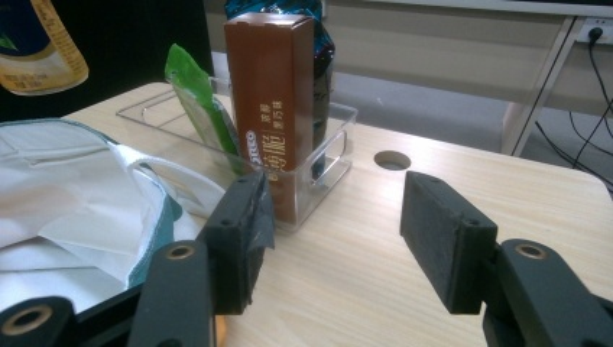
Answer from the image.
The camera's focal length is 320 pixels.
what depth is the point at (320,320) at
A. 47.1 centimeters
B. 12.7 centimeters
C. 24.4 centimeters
C.
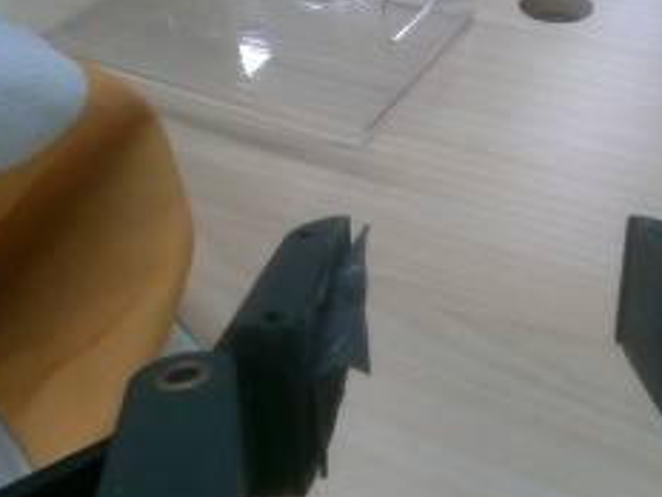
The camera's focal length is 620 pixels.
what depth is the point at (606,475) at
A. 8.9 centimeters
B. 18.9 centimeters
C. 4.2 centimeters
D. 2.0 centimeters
B.
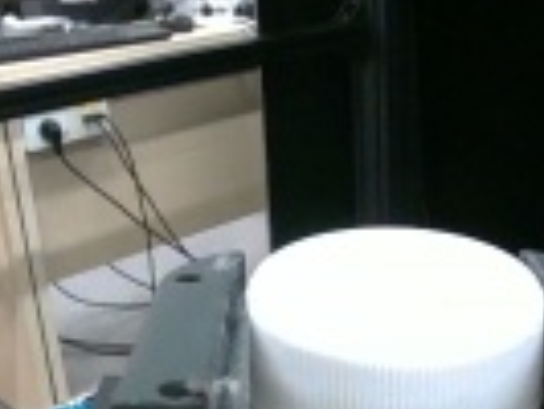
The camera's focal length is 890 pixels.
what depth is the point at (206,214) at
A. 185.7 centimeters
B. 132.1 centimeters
A.
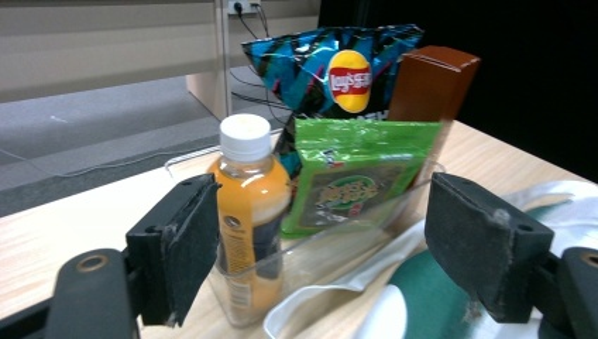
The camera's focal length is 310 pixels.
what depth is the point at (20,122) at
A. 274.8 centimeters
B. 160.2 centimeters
B.
